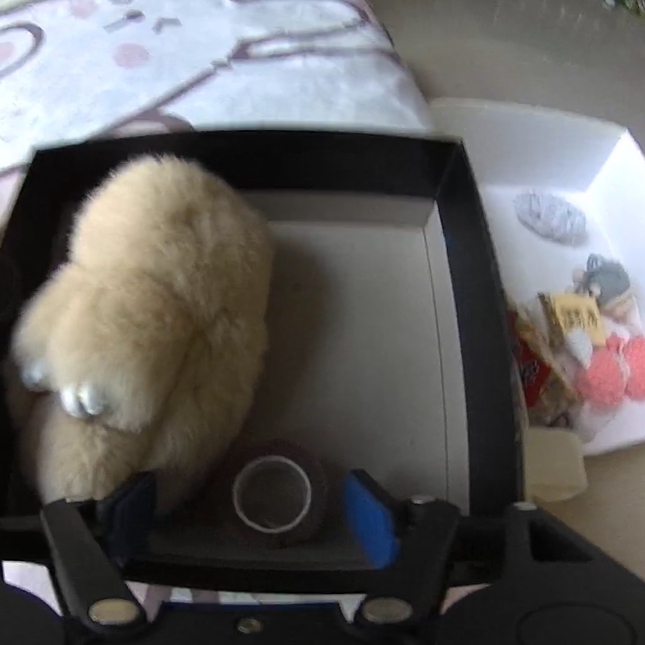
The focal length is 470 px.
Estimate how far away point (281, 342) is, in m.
0.22
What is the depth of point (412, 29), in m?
0.57
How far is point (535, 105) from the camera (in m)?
0.50
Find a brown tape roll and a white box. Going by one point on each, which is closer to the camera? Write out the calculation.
Brown tape roll: at (270, 487), depth ≈ 17.5 cm
White box: at (520, 148), depth ≈ 38.5 cm
Depths: 17.5 < 38.5
Closer to the camera: brown tape roll
